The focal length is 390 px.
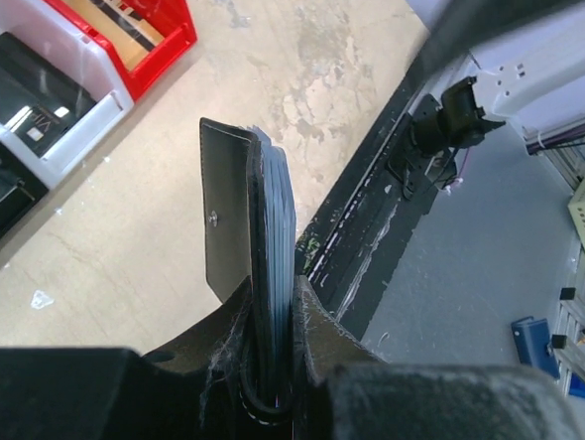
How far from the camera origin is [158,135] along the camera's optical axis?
1.452 ft

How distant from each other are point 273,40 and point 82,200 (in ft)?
1.125

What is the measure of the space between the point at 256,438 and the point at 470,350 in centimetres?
61.8

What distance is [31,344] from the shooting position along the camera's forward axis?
1.136 ft

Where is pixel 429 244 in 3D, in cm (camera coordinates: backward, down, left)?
(-61.9, 4.0, -22.2)

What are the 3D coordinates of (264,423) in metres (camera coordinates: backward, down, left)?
(-0.099, 0.053, 0.007)

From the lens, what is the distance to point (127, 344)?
384mm

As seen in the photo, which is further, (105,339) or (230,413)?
(105,339)

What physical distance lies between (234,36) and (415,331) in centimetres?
49.1

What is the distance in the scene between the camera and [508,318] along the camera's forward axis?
681 mm

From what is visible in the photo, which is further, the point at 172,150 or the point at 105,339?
the point at 172,150

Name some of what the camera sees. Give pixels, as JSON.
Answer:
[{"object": "card holder", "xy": [226, 219]}]

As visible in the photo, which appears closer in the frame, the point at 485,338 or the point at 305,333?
the point at 305,333

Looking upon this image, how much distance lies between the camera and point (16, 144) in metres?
0.311

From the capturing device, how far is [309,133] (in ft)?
1.813

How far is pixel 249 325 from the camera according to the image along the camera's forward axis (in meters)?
0.102

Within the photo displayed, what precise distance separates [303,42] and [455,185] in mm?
358

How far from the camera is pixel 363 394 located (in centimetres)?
3.1
